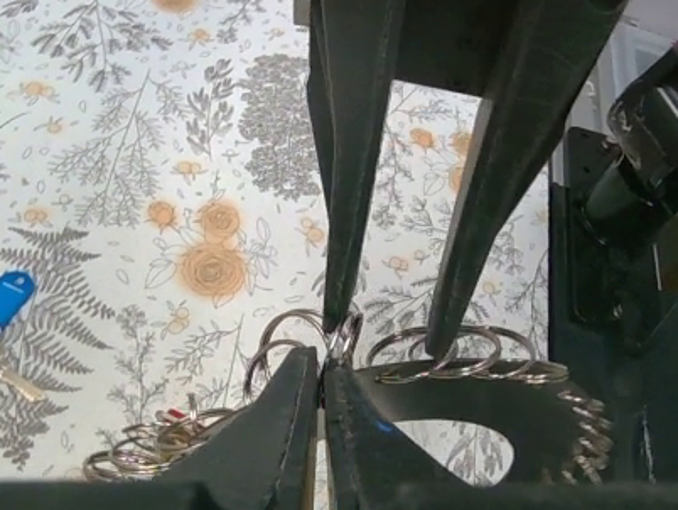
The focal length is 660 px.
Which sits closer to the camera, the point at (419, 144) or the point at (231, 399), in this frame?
The point at (231, 399).
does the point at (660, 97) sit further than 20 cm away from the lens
Yes.
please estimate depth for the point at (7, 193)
43.6 cm.
